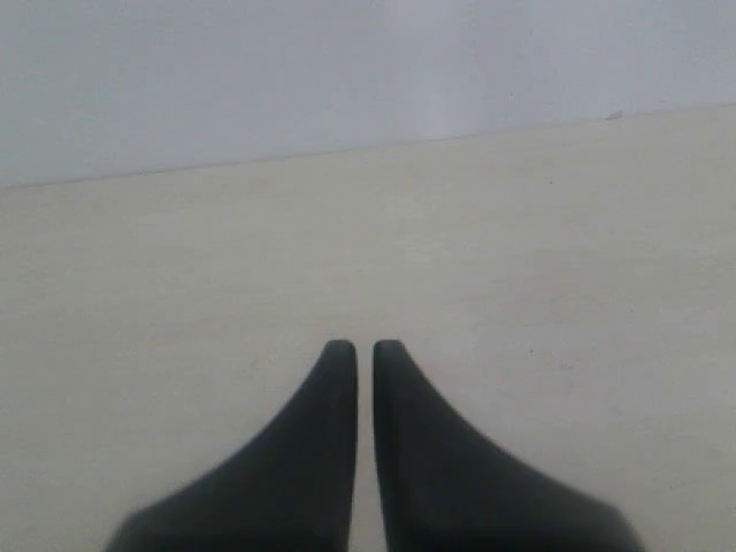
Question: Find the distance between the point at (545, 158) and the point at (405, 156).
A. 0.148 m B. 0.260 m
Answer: A. 0.148 m

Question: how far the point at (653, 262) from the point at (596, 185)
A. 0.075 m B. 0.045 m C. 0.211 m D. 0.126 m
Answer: D. 0.126 m

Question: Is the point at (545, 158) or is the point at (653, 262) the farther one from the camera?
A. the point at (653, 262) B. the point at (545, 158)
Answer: B. the point at (545, 158)

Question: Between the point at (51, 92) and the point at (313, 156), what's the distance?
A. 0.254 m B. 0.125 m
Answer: A. 0.254 m

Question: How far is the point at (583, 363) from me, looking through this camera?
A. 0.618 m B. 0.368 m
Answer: B. 0.368 m

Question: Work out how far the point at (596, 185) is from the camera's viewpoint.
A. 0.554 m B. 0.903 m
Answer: A. 0.554 m

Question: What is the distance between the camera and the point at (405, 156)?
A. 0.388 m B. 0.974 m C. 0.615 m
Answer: C. 0.615 m

